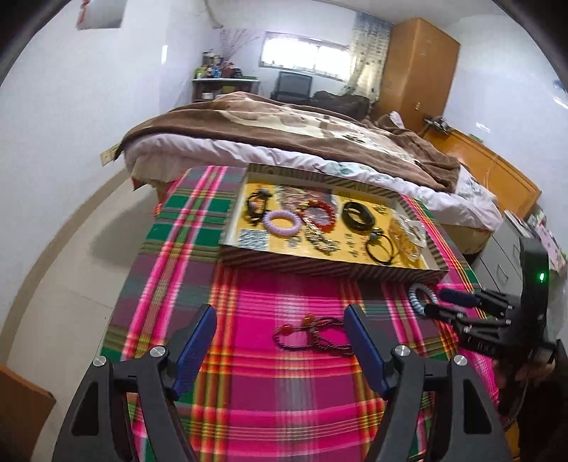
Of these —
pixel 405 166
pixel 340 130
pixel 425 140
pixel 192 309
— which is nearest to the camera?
pixel 192 309

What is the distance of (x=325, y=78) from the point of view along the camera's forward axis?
2.118 meters

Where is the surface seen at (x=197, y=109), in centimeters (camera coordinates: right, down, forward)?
(-35.7, -58.8, 74.0)

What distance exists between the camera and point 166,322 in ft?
0.600

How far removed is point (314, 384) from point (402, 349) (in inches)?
4.81

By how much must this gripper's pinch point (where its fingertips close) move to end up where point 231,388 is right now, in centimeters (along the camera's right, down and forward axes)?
(-4.1, 8.2, 2.2)

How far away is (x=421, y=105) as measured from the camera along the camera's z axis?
1528 mm

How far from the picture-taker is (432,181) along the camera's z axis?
0.895 m

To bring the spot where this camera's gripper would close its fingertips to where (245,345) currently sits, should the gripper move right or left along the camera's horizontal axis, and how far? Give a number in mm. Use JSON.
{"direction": "left", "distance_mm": 33}

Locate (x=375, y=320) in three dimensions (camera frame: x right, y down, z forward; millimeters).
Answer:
(108, 82, 225)

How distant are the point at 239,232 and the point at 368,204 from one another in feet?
0.897

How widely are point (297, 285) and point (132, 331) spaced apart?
186 millimetres

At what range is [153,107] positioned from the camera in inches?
52.60

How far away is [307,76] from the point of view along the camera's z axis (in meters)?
2.071

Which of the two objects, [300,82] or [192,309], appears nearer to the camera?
[192,309]

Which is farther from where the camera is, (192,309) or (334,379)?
(192,309)

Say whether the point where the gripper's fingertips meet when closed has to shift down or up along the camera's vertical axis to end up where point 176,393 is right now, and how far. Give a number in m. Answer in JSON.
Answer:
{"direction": "down", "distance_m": 0.018}

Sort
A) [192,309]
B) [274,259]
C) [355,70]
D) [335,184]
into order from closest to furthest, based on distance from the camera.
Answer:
1. [192,309]
2. [274,259]
3. [335,184]
4. [355,70]

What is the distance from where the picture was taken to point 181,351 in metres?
0.076

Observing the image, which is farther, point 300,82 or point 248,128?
point 300,82

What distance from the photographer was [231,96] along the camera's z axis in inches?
56.98

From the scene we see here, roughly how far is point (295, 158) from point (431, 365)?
0.701m

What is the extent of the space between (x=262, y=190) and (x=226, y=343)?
0.254 meters

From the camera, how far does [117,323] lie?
0.542 ft

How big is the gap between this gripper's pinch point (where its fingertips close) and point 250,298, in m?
0.100

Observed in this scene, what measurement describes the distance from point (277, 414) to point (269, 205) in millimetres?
290

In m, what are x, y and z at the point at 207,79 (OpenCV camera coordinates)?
(-0.837, -1.924, 1.816)
